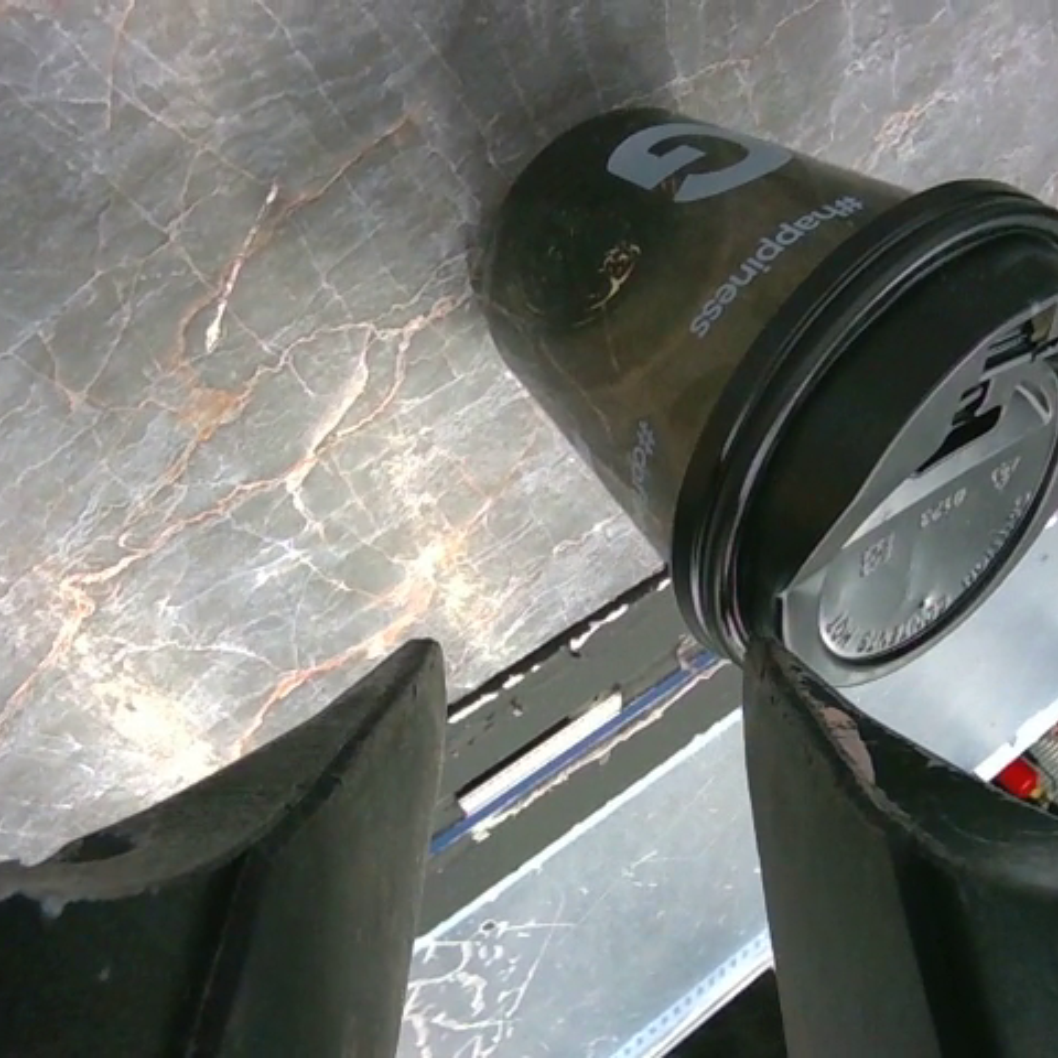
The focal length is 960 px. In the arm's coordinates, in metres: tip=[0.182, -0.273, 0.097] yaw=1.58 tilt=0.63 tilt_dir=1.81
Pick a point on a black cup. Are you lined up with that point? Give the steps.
Black cup: at (816, 347)
Spot straight below the gripper: (344, 387)
Gap right in the image ≈ 0.037 m
Gap up in the image ≈ 0.044 m
Image right, in the arm's axes = (cos(yaw), sin(yaw)) = (cos(1.58), sin(1.58)) = (-0.009, 1.000)
Image up, in the arm's axes = (-sin(yaw), cos(yaw)) = (-1.000, -0.009)
Move = gap right · image right + gap up · image up = 0.037 · (-0.009, 1.000) + 0.044 · (-1.000, -0.009) = (-0.044, 0.037) m
New position = tip + move = (0.182, -0.273) + (-0.044, 0.037) = (0.138, -0.236) m
Distance to move = √((-0.044)² + 0.037²) = 0.057 m
Lined up (within 0.02 m)? 0.057 ≥ 0.02, so no
